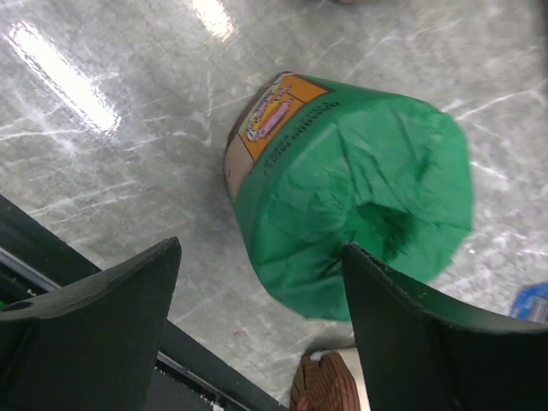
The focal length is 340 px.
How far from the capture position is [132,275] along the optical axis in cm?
10.1

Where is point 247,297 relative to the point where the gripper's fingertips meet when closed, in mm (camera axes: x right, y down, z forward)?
(-15, 59, 136)

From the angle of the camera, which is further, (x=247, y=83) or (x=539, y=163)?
(x=539, y=163)

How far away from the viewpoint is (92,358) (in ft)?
0.26

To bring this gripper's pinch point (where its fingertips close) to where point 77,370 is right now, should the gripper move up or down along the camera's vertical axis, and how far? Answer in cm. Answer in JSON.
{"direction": "down", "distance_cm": 1.8}

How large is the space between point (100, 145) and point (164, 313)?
0.13 m

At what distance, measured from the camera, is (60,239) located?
0.22 m

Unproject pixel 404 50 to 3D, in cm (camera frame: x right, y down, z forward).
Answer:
(9.3, -11.1, 23.4)

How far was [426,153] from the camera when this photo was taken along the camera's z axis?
137mm

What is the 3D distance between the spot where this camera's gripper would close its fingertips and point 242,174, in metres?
0.04

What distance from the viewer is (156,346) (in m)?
0.12

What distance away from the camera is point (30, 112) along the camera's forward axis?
19.0 centimetres

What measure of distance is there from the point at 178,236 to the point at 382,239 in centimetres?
14.9

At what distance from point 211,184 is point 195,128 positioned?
4.0 centimetres

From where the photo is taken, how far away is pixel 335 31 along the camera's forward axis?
0.22m

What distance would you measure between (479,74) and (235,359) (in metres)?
0.32

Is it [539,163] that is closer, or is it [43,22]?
[43,22]

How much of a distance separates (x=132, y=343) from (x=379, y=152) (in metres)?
0.11

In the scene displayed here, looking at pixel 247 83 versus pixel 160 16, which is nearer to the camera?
pixel 160 16

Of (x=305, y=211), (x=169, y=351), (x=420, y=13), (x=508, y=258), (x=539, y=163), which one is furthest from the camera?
(x=508, y=258)

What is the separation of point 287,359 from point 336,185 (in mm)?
254

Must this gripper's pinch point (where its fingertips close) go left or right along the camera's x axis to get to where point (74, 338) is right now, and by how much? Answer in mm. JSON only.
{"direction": "left", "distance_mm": 37}

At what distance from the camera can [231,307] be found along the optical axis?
0.936ft

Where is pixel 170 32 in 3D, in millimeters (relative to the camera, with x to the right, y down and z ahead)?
(-59, -102, 193)

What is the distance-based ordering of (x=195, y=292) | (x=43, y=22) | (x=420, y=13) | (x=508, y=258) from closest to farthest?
(x=43, y=22), (x=420, y=13), (x=195, y=292), (x=508, y=258)

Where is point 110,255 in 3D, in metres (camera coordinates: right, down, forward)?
(-0.116, 0.034, 0.238)

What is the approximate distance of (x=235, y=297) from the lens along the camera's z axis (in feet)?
0.93
